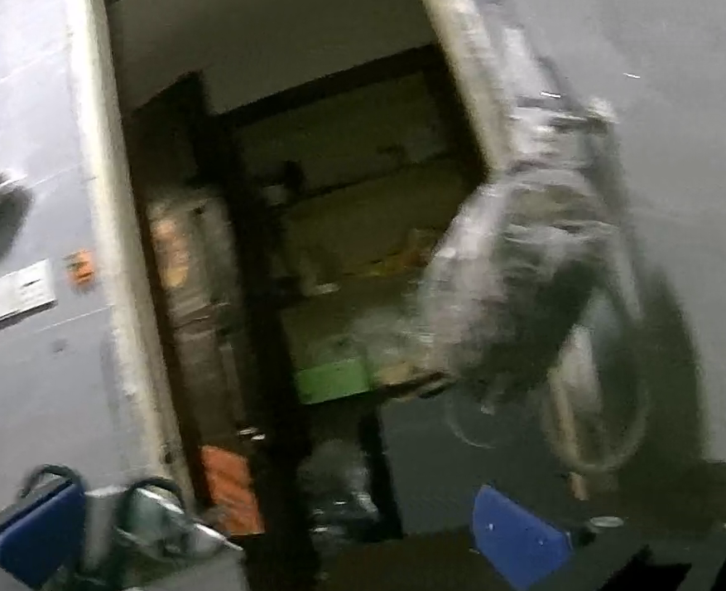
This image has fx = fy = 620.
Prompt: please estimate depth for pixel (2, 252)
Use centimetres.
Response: roughly 112.9 cm

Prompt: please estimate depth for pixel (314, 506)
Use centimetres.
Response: roughly 189.4 cm

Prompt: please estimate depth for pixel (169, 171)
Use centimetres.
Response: roughly 195.4 cm

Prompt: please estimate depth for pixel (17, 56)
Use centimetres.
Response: roughly 118.3 cm

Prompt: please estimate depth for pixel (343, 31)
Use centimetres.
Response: roughly 214.2 cm

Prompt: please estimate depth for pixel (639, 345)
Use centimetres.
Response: roughly 83.9 cm

